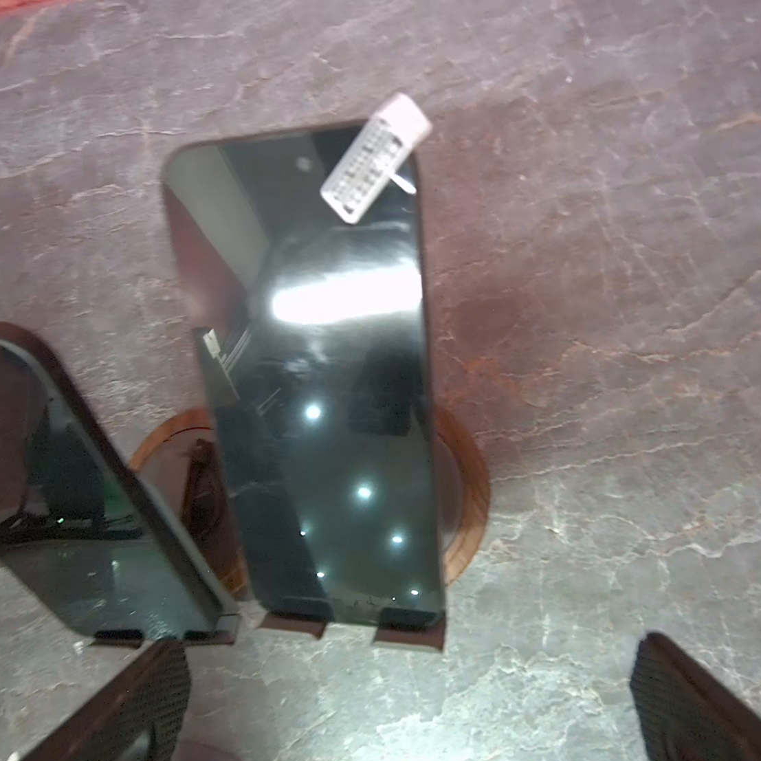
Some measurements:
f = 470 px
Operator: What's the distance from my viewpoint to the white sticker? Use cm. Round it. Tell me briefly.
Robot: About 11 centimetres.
